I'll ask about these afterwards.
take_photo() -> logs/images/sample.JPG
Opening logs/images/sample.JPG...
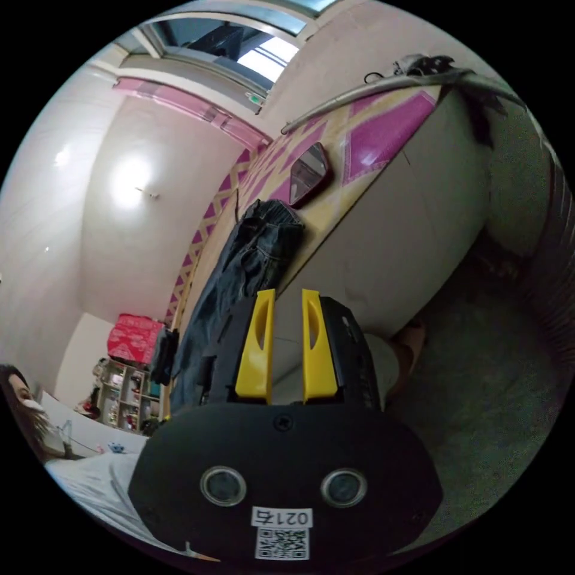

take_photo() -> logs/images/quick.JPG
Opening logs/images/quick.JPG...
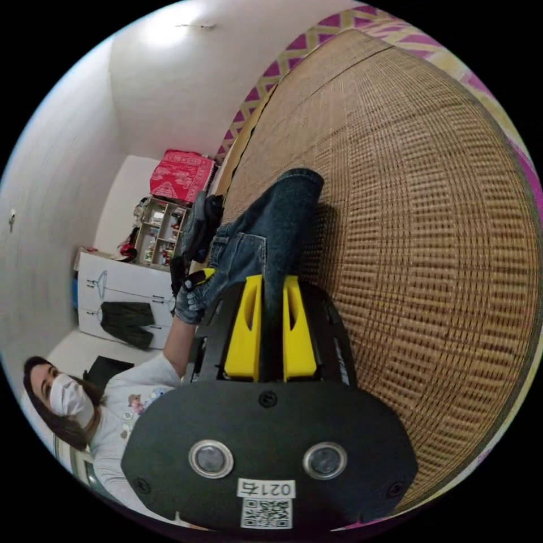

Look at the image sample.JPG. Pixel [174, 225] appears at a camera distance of 1.59 meters.
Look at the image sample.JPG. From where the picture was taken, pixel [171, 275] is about 1.95 meters away.
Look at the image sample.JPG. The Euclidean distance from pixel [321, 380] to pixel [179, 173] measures 2.08 meters.
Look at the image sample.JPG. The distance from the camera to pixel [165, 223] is 1.53 meters.
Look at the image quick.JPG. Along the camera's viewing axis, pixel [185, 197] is 1.94 meters out.
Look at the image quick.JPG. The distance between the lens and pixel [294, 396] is 0.04 meters.
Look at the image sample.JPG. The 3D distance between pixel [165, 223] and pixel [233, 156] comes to 1.05 meters.
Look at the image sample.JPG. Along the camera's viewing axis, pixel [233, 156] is 1.31 meters out.
